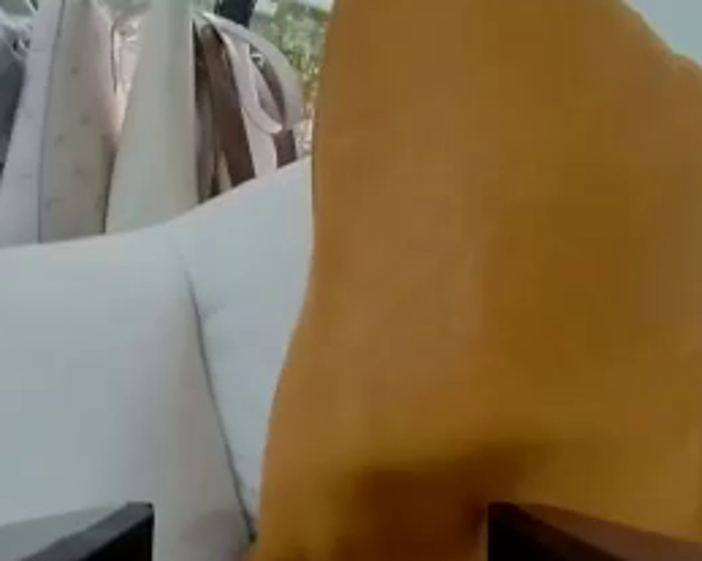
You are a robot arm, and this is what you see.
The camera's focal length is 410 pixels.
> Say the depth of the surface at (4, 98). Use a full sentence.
The distance between the lens and the surface at (4, 98) is 0.216 m.
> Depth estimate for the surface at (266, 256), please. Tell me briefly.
The scene depth at the surface at (266, 256) is 0.232 m.
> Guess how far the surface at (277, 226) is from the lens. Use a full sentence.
The distance from the camera to the surface at (277, 226) is 0.240 m.
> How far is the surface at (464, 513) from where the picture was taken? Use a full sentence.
The surface at (464, 513) lies at roughly 0.100 m from the camera.
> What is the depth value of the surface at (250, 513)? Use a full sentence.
The distance from the camera to the surface at (250, 513) is 0.228 m.
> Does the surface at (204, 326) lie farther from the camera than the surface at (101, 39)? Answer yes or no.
no
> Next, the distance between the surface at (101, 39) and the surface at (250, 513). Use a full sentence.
From the surface at (101, 39) to the surface at (250, 513) it is 0.344 m.
